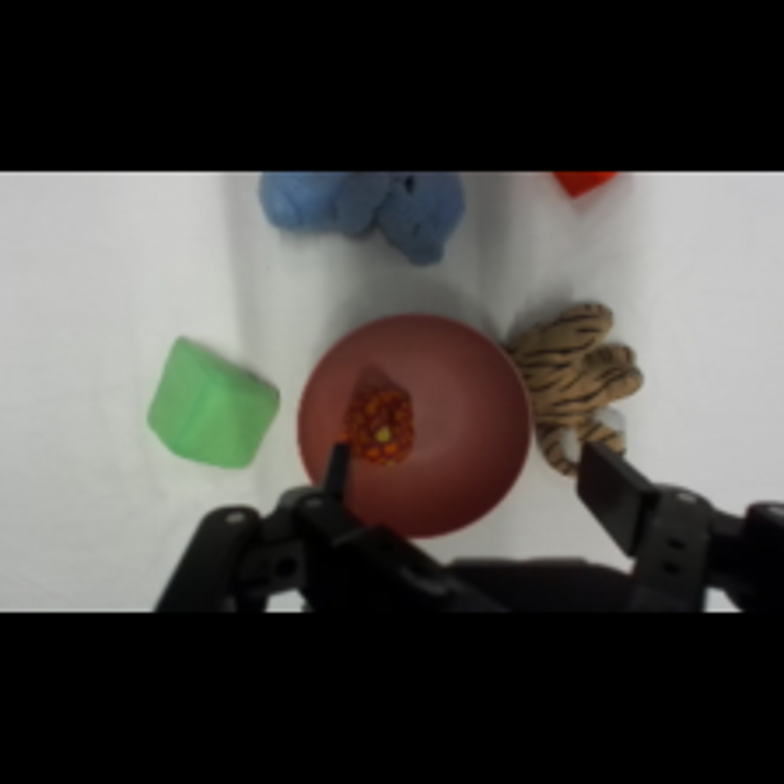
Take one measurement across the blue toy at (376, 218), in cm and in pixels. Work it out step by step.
Actual size ≈ 13.6 cm
Edge pixels: (271, 218), (460, 218)
Size in the image = 460 - 271 = 189 px
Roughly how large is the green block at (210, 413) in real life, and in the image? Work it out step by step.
Actual size ≈ 9.5 cm
Edge pixels: (157, 385), (259, 439)
Size in the image = √((259 - 157)² + (439 - 385)²) = 115 px
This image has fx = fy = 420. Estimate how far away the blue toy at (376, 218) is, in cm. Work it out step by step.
Distance = focal length × actual size / size in the image = 420 × 13.6 / 189 = 30.2 cm
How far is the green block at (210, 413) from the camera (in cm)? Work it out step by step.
Distance = focal length × actual size / size in the image = 420 × 9.5 / 115 = 34.7 cm
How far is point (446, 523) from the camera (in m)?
0.341
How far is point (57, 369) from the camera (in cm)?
36.8
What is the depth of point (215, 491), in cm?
39.0
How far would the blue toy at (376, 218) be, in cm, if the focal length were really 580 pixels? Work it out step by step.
Distance = focal length × actual size / size in the image = 580 × 13.6 / 189 = 41.7 cm
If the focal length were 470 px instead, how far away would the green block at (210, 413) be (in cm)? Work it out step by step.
Distance = focal length × actual size / size in the image = 470 × 9.5 / 115 = 38.8 cm
